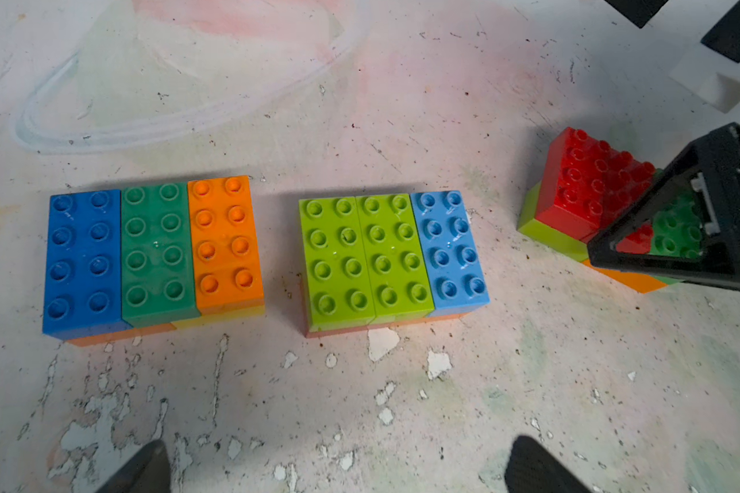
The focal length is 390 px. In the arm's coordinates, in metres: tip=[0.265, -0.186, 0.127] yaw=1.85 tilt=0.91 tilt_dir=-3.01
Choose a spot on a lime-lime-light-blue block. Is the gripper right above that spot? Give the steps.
Lime-lime-light-blue block: pixel (388, 255)
Spot straight below the gripper: (296, 427)
Gap right in the picture ≈ 0.042 m
Gap up in the picture ≈ 0.076 m
Picture right, in the arm's axes = (cos(yaw), sin(yaw)) = (cos(1.85), sin(1.85)) = (-0.276, 0.961)
Picture up, in the arm's axes = (-sin(yaw), cos(yaw)) = (-0.961, -0.276)
Move = gap right × picture right + gap up × picture up = 0.042 × (-0.276, 0.961) + 0.076 × (-0.961, -0.276) = (-0.085, 0.019) m
Goal = tip + move = (0.265, -0.186) + (-0.085, 0.019) = (0.180, -0.167) m
Length of the move = √((-0.085)² + 0.019²) = 0.087 m
Lined up (within 0.02 m)? 0.087 ≥ 0.02, so no
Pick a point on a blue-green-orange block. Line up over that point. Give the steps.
Blue-green-orange block: pixel (152, 249)
Spot straight below the gripper: (296, 427)
Gap right in the picture ≈ -0.076 m
Gap up in the picture ≈ 0.075 m
Picture right, in the arm's axes = (cos(yaw), sin(yaw)) = (cos(1.85), sin(1.85)) = (-0.276, 0.961)
Picture up, in the arm's axes = (-sin(yaw), cos(yaw)) = (-0.961, -0.276)
Move = gap right × picture right + gap up × picture up = -0.076 × (-0.276, 0.961) + 0.075 × (-0.961, -0.276) = (-0.051, -0.094) m
Goal = tip + move = (0.265, -0.186) + (-0.051, -0.094) = (0.214, -0.280) m
Length of the move = √((-0.051)² + (-0.094)²) = 0.107 m
Lined up before moving (within 0.02 m)? 0.107 ≥ 0.02, so no
